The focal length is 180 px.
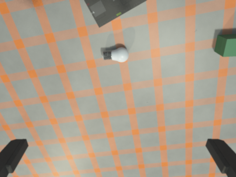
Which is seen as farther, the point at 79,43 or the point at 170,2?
the point at 79,43

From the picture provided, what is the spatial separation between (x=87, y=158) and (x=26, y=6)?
32.4cm

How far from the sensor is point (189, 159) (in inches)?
15.51

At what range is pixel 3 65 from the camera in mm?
295

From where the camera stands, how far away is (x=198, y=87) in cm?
30.8

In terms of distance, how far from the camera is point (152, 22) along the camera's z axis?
25.9 cm

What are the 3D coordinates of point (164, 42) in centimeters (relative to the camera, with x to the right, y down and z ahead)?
(7.1, -7.1, 27.2)

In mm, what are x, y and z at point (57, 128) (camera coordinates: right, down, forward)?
(-125, 82, 359)

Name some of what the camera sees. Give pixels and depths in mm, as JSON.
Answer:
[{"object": "bulb", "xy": [116, 54], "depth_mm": 263}]

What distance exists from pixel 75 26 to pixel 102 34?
4.2 centimetres

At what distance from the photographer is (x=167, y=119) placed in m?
0.343

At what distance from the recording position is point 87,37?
27.0 cm

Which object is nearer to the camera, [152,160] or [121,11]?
[121,11]

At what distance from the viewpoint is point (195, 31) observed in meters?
0.264

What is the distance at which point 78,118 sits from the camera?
346 millimetres

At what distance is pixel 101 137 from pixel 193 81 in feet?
0.691

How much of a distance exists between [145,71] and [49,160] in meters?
0.304

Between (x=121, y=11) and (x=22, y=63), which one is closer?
(x=121, y=11)
